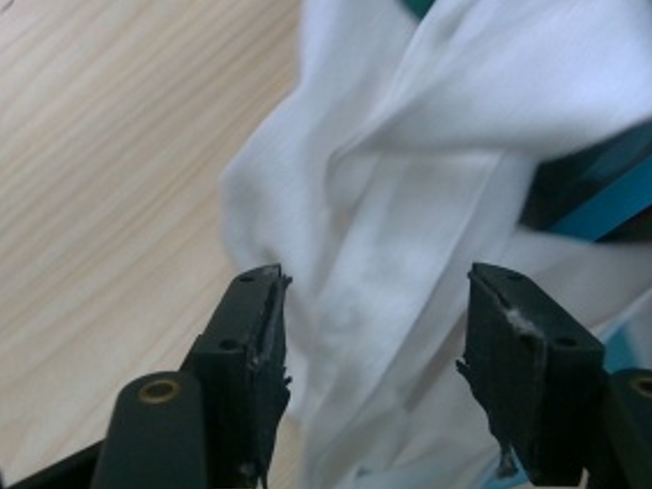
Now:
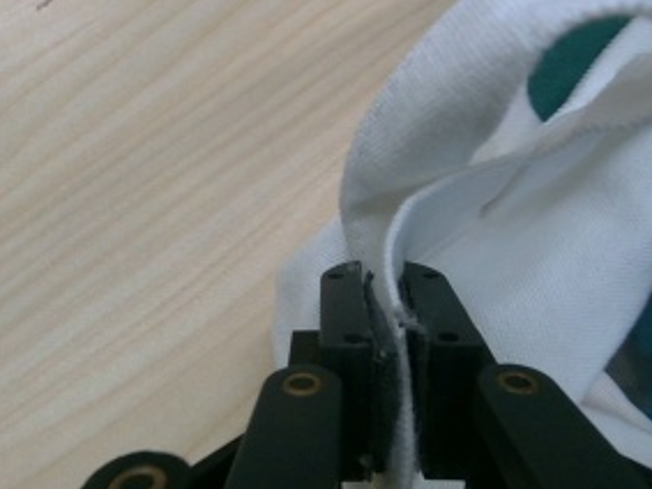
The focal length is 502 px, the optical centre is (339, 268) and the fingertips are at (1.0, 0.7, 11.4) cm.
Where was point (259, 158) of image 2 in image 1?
[194, 102]
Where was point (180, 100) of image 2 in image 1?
[124, 66]
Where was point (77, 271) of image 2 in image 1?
[52, 209]
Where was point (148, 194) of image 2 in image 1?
[104, 144]
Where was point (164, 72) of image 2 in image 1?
[109, 46]
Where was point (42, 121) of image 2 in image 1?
[12, 98]
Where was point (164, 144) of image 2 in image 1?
[114, 103]
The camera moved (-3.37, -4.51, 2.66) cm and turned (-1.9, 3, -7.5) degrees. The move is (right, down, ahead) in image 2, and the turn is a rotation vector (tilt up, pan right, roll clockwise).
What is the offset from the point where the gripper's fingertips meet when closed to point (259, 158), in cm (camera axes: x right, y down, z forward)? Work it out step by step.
Same point in image 1: (194, 102)
Lens distortion: small
Corrected for the turn = (194, 102) rotated by (1.9, -3, 7.5) degrees = (188, 61)
Parallax in y = 61 − 158 = -97 px
Pixels from centre = 61 − 268 = -207 px
Depth = (focal length × move down − pixels from centre × move ahead) ÷ parallax = (502 × (-4.51) − (-207) × 2.66) ÷ (-97) = (-2264.02 − (-550.62)) ÷ (-97) = -1713.4 ÷ (-97) = 17.7 cm
Right of the camera = (x − centre x) × depth ÷ focal length = (259 − 339) × 17.7 ÷ 502 = -2.8 cm
Down from the camera = (y − centre y) × depth ÷ focal length = (158 − 268) × 17.7 ÷ 502 = -3.9 cm
From the fingertips = (right, down, depth) − fingertips = (-2.8, -3.9, 17.7) − (1.0, 0.7, 11.4) = (-3.8, -4.6, 6.3) cm
Is that point where the fingertips would close? no
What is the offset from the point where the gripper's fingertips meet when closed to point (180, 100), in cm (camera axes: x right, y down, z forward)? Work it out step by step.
Same point in image 1: (124, 66)
Lens distortion: small
Corrected for the turn = (124, 66) rotated by (1.9, -3, 7.5) degrees = (119, 12)
Parallax in y = 12 − 100 = -88 px
Pixels from centre = 12 − 268 = -256 px
Depth = (focal length × move down − pixels from centre × move ahead) ÷ parallax = (502 × (-4.51) − (-256) × 2.66) ÷ (-88) = (-2264.02 − (-680.96)) ÷ (-88) = -1583.06 ÷ (-88) = 18.0 cm
Right of the camera = (x − centre x) × depth ÷ focal length = (180 − 339) × 18.0 ÷ 502 = -5.7 cm
Down from the camera = (y − centre y) × depth ÷ focal length = (100 − 268) × 18.0 ÷ 502 = -6.0 cm
From the fingertips = (right, down, depth) − fingertips = (-5.7, -6.0, 18.0) − (1.0, 0.7, 11.4) = (-6.7, -6.7, 6.6) cm
Is that point where the fingertips would close? no
